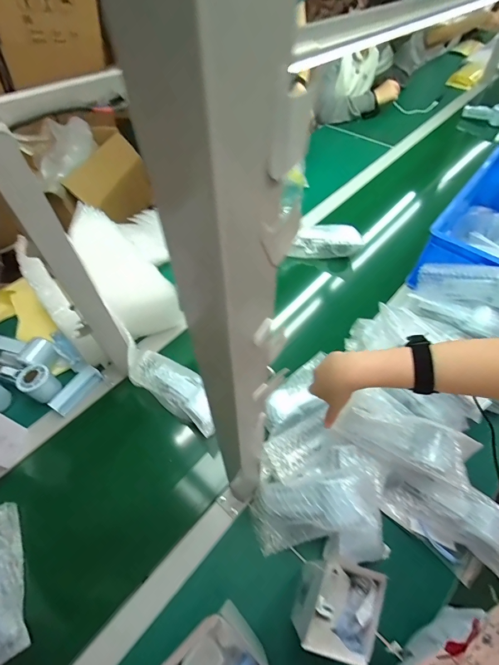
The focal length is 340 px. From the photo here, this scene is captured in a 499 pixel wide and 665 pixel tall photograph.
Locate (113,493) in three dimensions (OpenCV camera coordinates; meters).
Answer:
(-0.293, 0.348, 0.735)

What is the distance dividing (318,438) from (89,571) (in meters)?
0.48

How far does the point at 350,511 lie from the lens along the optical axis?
43.5 cm

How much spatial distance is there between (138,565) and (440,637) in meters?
0.54

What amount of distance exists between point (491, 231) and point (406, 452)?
0.62 m

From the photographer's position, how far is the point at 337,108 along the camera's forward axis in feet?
4.40

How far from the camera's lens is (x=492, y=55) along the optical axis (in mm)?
1636

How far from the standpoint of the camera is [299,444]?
0.56 m

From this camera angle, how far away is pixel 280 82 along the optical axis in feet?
0.34

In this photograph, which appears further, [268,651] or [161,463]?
[161,463]

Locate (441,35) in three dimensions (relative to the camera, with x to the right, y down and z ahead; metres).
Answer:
(0.980, -1.514, 1.733)

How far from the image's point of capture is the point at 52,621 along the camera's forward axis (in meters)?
0.51

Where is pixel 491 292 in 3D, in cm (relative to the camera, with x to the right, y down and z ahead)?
(45.0, -7.4, 63.1)

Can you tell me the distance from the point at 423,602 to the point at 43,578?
0.68 metres

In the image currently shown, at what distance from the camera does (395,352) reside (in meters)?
0.41

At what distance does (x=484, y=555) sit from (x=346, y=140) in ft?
4.55

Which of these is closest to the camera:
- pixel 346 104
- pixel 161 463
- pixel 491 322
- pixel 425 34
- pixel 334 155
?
pixel 491 322

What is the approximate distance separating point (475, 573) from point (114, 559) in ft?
2.03

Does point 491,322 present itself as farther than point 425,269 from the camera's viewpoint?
No

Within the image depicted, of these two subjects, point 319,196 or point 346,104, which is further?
point 319,196

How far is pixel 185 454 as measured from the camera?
0.89 meters

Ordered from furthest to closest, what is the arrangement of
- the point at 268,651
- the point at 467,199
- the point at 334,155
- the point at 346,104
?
the point at 334,155 → the point at 346,104 → the point at 467,199 → the point at 268,651

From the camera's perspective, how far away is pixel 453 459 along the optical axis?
44.0 cm
